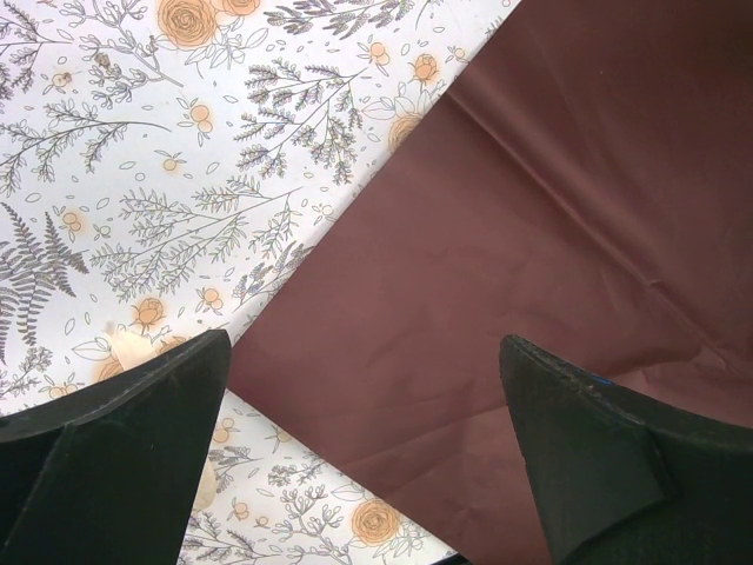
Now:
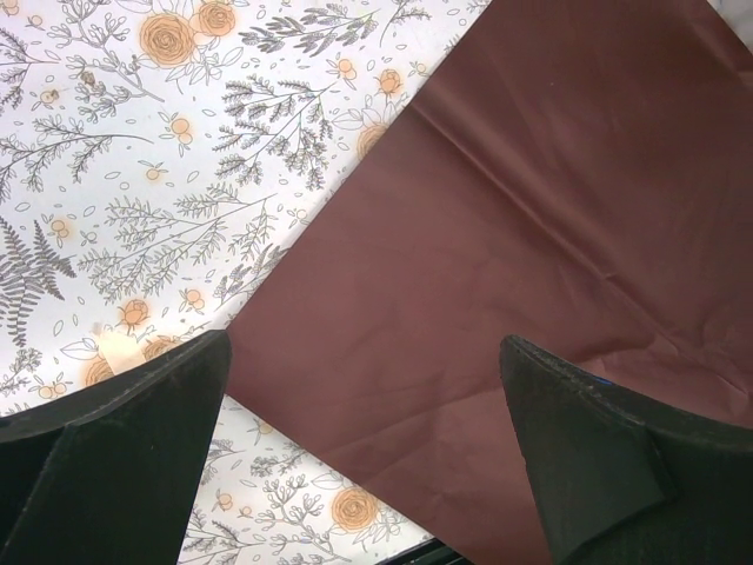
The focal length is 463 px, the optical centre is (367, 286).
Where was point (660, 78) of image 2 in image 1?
[721, 66]
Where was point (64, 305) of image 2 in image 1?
[75, 302]
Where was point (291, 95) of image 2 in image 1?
[318, 82]
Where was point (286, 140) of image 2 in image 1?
[312, 130]
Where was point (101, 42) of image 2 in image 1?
[117, 21]
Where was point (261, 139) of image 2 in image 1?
[286, 128]
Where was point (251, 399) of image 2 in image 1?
[268, 405]
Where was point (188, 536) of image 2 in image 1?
[203, 545]
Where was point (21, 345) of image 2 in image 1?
[31, 343]
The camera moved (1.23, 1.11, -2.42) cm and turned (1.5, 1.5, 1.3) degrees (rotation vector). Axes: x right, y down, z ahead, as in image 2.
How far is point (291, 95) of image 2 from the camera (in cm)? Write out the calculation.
Match in image 1: (318, 82)
Lens distortion: small
With the camera's turn undone = (318, 82) rotated by (-1.5, -1.5, -1.3) degrees = (302, 97)
Parallax in x = 302 - 291 = 11 px
Pixels from centre = 302 - 367 = -65 px
Depth = (focal length × move right - pixels from centre × move ahead) / parallax = (463 × 1.23 - (-65) × (-2.42)) / 11 = (569.49 - 157.3) / 11 = 412.19 / 11 = 37.5 cm
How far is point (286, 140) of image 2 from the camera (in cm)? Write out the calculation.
Match in image 1: (312, 130)
Lens distortion: small
With the camera's turn undone = (312, 130) rotated by (-1.5, -1.5, -1.3) degrees = (297, 144)
Parallax in x = 297 - 286 = 11 px
Pixels from centre = 297 - 367 = -70 px
Depth = (focal length × move right - pixels from centre × move ahead) / parallax = (463 × 1.23 - (-70) × (-2.42)) / 11 = (569.49 - 169.4) / 11 = 400.09 / 11 = 36.4 cm
